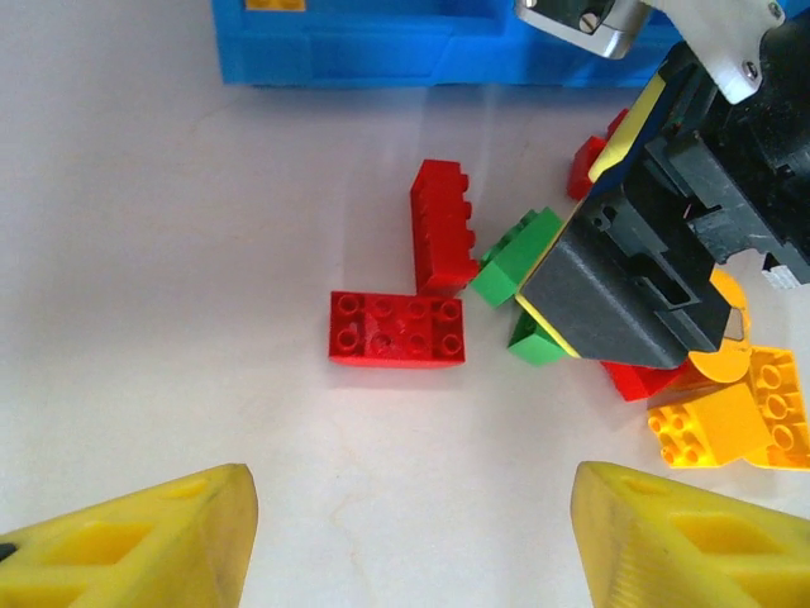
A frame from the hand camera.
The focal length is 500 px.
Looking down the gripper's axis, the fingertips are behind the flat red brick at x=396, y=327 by 129 mm.
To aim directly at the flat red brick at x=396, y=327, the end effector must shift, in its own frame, down.
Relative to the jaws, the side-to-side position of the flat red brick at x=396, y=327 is 7 mm left.
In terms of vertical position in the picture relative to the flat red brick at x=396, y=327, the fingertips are further down.
